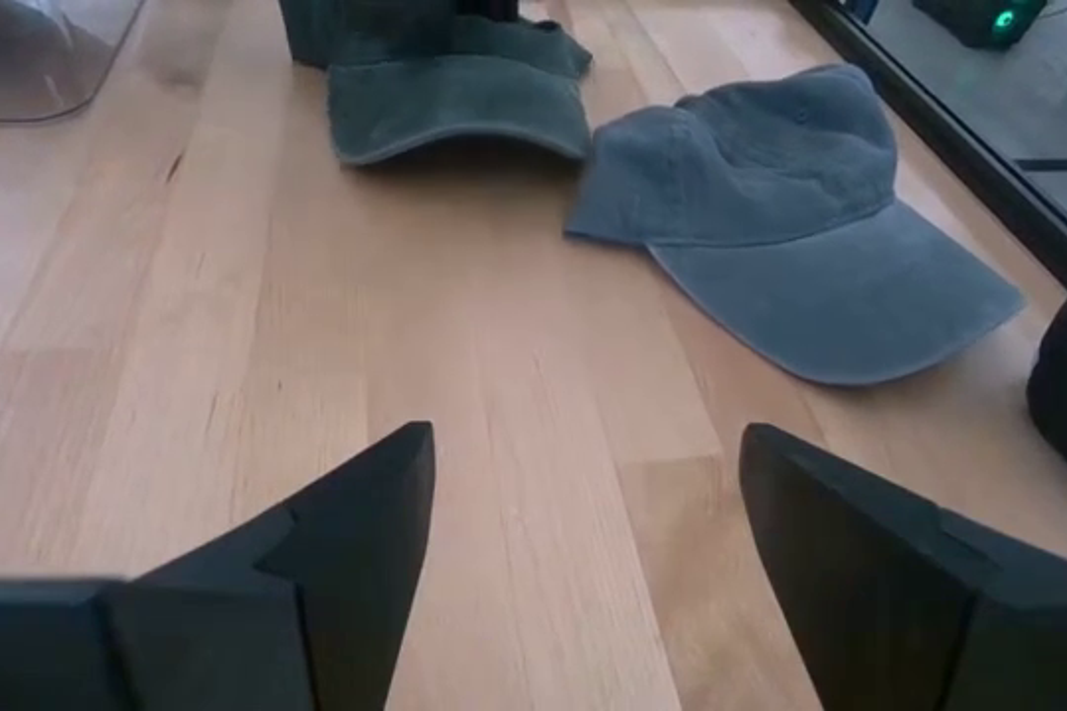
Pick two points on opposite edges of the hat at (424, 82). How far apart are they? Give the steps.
True size ~ 14.3 cm
Endpoints: (328, 82), (577, 82)
Apparent size = 577 - 328 = 249 px
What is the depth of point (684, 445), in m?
0.259
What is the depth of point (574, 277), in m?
0.314
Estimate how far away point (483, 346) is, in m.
0.279
